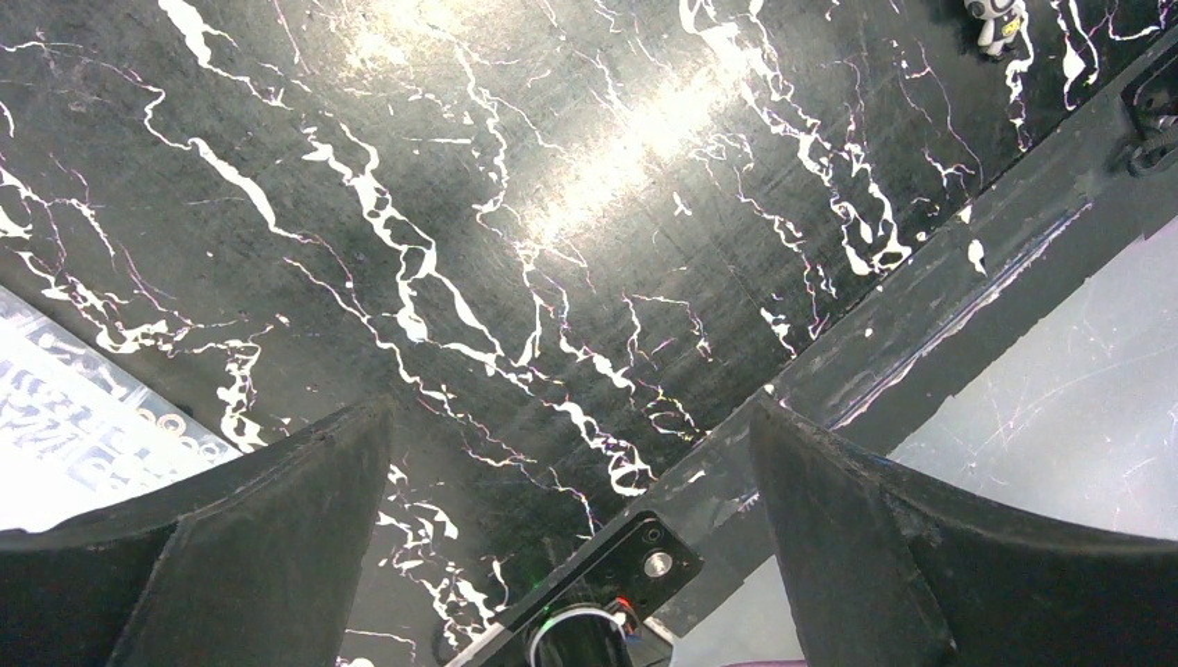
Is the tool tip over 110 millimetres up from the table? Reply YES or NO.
YES
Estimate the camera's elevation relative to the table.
316 millimetres
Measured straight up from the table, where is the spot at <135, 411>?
16 millimetres
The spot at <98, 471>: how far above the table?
20 millimetres
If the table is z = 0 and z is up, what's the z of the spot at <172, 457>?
17 millimetres
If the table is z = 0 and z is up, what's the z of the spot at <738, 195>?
0 millimetres
